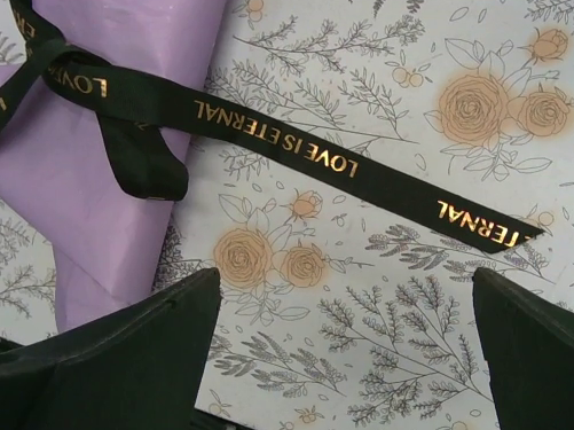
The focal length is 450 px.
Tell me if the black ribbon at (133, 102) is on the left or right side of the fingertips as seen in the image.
left

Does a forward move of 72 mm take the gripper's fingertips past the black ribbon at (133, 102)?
no

